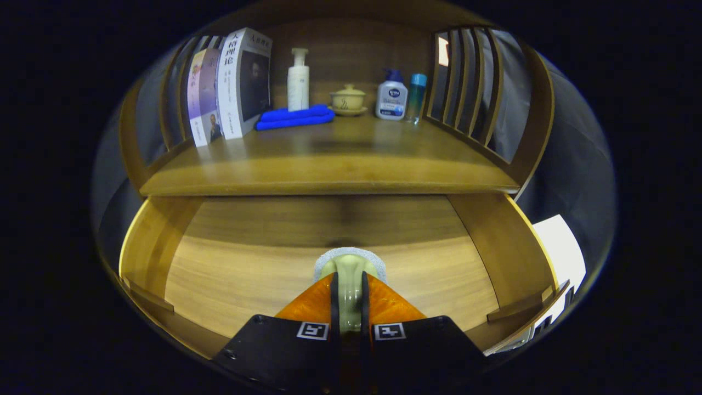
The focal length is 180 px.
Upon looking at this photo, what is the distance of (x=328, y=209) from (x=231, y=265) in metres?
0.168

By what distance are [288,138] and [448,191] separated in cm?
20.5

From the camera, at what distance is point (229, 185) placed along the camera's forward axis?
0.426 ft

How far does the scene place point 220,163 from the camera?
15.9cm

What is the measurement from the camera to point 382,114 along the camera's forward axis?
31.4cm

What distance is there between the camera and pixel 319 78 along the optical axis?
30.5cm

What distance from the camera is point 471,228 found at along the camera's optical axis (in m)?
0.235

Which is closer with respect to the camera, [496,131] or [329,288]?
[329,288]

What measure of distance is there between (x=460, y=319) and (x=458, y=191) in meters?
0.171

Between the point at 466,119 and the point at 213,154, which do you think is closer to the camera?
the point at 213,154

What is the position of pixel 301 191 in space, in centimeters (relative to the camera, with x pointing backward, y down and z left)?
(-13.9, -1.2, 4.3)

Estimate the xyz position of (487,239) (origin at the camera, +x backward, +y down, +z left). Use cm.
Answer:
(-20.0, 5.6, -18.6)

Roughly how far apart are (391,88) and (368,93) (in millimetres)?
98

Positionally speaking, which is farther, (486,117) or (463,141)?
(463,141)

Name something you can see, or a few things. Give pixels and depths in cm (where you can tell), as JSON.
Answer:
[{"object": "white pump bottle", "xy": [298, 81], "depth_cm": 24.0}, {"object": "blue folded cloth", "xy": [287, 114], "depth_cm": 24.3}, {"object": "wooden countertop", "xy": [329, 159], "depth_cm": 16.8}, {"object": "lidded cup", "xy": [347, 99], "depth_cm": 28.2}, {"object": "books", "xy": [230, 88]}, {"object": "open drawer", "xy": [307, 258], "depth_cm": 20.3}]

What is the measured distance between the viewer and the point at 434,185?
0.148 metres

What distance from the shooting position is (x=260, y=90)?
0.243 meters

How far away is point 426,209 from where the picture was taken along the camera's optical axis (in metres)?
0.278
